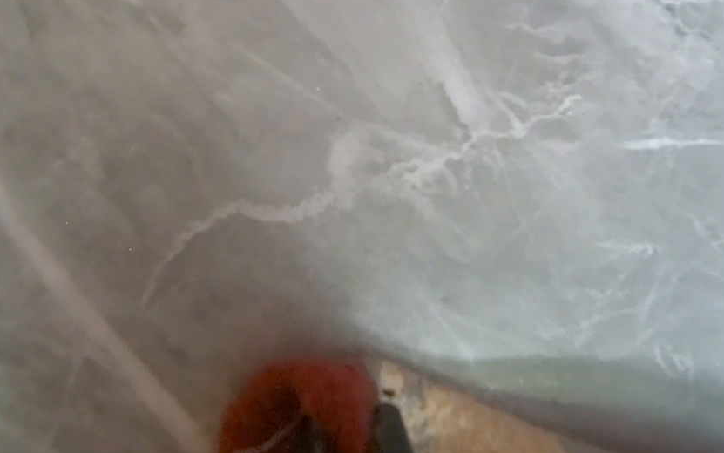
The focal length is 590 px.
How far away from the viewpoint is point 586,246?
120mm

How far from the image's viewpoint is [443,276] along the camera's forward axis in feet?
0.368

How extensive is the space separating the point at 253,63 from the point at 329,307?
42 mm

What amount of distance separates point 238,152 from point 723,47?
105 mm

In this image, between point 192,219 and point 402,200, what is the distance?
37 millimetres

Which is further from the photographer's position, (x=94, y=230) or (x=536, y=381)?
(x=536, y=381)

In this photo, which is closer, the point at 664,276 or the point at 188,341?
the point at 188,341

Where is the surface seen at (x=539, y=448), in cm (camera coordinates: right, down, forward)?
(3.3, 3.8, 12.1)

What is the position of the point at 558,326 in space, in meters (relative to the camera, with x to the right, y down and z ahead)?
(0.039, 0.017, 0.121)

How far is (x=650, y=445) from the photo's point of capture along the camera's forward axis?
0.436ft

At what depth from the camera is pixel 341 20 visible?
9.7 cm

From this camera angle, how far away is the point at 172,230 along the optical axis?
0.096 meters

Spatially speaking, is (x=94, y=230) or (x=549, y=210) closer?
(x=94, y=230)

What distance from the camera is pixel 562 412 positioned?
12.5 cm

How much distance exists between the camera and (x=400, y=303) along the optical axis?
110 mm

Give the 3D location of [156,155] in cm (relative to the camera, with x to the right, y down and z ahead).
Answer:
(-3.3, -1.1, 9.3)

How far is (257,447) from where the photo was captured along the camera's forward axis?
0.351 feet

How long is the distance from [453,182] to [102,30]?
0.213 ft

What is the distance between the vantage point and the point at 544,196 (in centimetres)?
11.5

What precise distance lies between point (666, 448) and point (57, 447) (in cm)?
11.7

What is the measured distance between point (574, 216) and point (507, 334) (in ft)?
0.083
